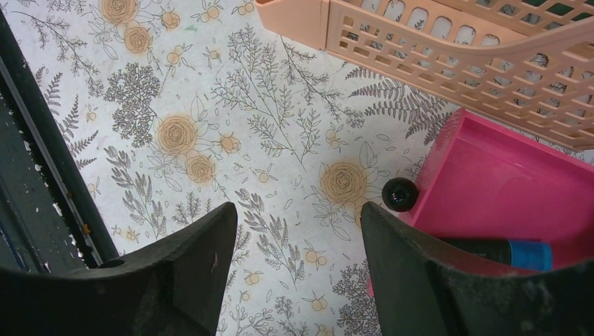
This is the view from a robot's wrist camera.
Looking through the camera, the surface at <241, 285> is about 0.30 m away.
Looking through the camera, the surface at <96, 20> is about 0.31 m away.
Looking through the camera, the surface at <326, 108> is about 0.29 m away.
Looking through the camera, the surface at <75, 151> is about 0.31 m away.
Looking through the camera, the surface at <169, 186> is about 0.30 m away.
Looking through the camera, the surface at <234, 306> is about 0.30 m away.
